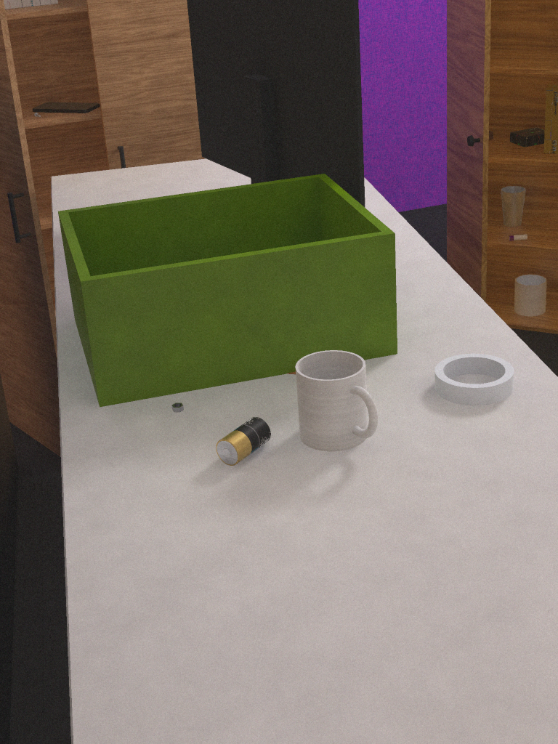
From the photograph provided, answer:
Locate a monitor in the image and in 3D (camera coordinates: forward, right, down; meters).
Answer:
(280, 88), at (1.806, 0.002, -0.454)

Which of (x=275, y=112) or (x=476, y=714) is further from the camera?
(x=275, y=112)

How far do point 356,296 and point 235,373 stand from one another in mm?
185

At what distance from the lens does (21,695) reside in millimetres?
1985

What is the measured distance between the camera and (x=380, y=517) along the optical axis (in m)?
1.16

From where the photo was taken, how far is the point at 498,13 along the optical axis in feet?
10.31

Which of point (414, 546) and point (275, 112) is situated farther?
point (275, 112)

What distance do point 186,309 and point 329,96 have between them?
477 mm

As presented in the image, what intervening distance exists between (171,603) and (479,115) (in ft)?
6.59

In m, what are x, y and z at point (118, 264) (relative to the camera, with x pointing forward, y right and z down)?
(1.658, -0.235, -0.158)

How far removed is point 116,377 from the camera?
141.7cm

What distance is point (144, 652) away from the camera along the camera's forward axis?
3.265ft

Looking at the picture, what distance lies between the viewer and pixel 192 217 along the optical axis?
5.443ft

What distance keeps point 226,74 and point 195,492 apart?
0.97 meters

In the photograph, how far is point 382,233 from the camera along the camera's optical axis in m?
1.44

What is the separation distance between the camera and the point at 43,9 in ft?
8.43

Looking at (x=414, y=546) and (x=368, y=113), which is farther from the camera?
(x=368, y=113)

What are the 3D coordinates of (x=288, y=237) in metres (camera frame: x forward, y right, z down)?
(1.712, 0.014, -0.204)
